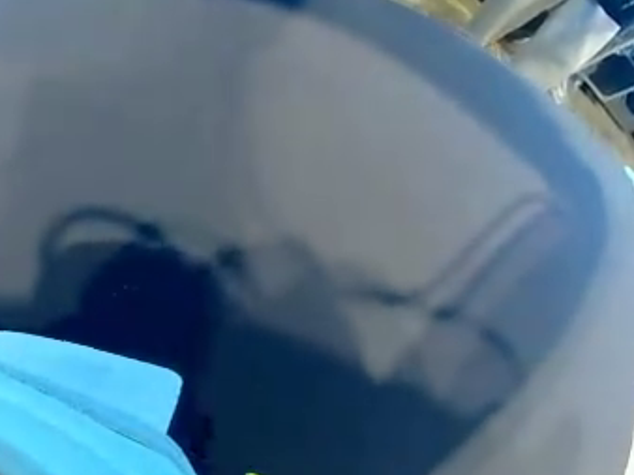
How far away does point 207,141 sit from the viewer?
20.3cm

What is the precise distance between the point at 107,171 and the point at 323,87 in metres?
0.14

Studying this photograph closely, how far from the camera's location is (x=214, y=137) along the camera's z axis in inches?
8.08

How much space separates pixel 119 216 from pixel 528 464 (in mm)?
351

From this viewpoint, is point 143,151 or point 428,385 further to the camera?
point 428,385

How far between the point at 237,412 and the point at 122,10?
25.1 cm

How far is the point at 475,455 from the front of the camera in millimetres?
237

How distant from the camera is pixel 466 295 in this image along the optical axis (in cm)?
25.4

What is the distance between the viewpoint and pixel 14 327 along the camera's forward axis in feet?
0.47

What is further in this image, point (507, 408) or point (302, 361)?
point (507, 408)

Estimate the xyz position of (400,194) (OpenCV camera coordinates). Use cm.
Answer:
(5.3, -2.8, 24.6)

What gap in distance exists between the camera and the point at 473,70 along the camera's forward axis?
1.054 feet

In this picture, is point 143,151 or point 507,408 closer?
point 143,151

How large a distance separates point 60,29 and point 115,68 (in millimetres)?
53

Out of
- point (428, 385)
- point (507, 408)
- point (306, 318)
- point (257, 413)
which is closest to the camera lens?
point (257, 413)

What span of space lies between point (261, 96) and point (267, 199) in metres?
0.07

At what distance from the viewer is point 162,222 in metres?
0.18

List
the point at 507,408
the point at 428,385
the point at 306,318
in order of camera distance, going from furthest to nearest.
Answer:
the point at 507,408, the point at 428,385, the point at 306,318

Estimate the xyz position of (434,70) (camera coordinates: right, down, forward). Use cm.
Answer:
(10.1, -13.7, 29.5)

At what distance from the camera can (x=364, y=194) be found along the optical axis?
0.23 metres

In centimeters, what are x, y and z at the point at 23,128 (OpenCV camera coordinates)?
(-14.8, -6.8, 16.5)

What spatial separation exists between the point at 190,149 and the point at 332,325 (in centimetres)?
11.9

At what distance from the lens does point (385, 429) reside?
0.21m
